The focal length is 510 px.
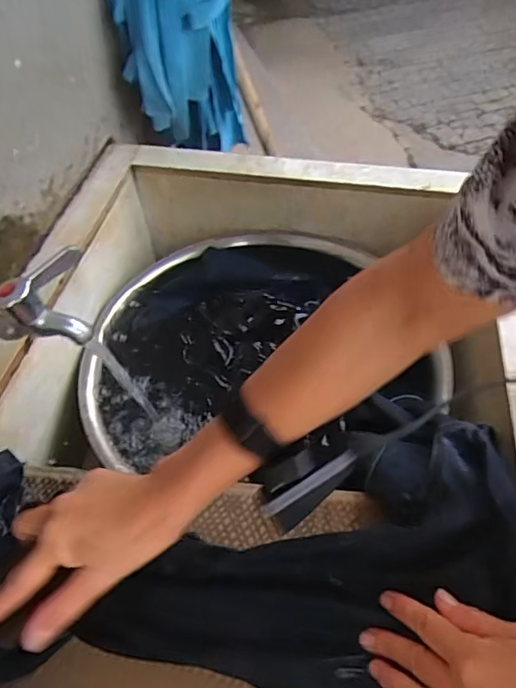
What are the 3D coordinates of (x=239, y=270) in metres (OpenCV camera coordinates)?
(-0.023, -0.100, 0.685)

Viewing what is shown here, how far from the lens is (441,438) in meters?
0.427

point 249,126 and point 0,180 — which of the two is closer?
point 0,180

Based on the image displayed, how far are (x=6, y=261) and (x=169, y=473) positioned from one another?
0.988 feet

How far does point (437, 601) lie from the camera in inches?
13.84

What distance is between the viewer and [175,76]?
0.662 meters

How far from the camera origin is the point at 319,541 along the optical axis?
0.393 metres

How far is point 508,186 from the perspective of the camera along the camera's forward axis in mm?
214

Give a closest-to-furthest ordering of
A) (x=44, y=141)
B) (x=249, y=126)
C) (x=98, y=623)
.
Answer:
(x=98, y=623) → (x=44, y=141) → (x=249, y=126)

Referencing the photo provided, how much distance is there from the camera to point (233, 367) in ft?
1.959

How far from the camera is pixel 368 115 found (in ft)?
6.811

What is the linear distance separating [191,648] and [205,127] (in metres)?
0.642

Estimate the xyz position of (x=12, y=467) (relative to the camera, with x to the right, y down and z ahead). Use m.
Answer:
(-0.215, 0.107, 0.482)

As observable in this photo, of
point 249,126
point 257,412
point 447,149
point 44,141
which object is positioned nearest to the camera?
point 257,412

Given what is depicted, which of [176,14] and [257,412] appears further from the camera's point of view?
[176,14]

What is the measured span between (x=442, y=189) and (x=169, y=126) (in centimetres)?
38.5

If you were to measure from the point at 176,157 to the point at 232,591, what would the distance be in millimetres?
516

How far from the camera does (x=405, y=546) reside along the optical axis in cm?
37.6

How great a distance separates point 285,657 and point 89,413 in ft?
0.992

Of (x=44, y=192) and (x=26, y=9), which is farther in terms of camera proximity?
(x=44, y=192)

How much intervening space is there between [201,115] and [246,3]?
2095 mm

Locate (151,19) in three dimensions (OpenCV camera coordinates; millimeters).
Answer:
(-127, -392, 609)

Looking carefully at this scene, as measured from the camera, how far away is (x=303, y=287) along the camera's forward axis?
66.7cm
